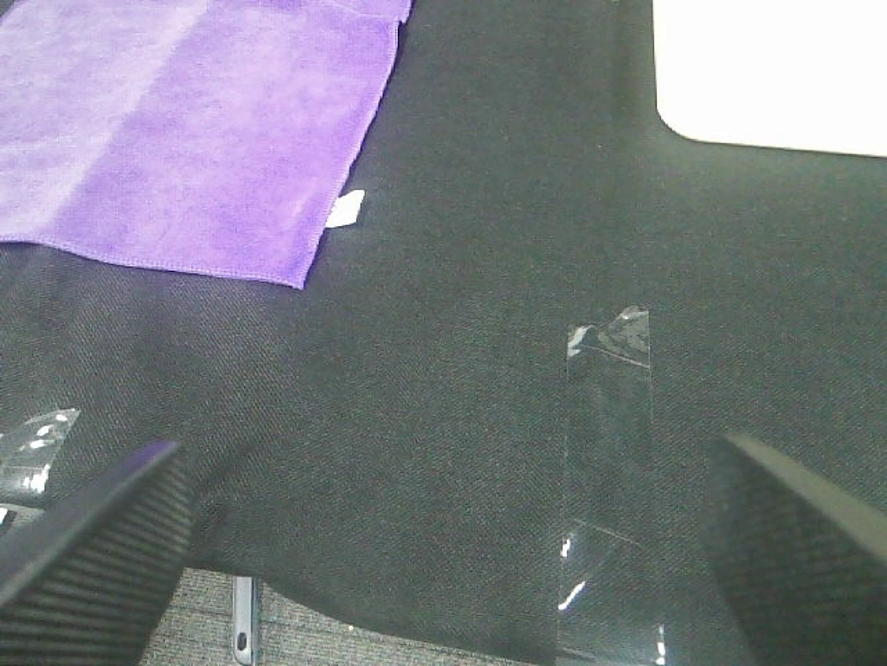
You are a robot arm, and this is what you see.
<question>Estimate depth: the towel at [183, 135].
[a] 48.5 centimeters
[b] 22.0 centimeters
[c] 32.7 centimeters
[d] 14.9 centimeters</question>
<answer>a</answer>
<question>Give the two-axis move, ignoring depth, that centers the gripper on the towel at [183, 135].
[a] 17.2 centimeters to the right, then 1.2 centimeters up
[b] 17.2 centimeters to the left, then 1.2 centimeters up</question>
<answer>b</answer>
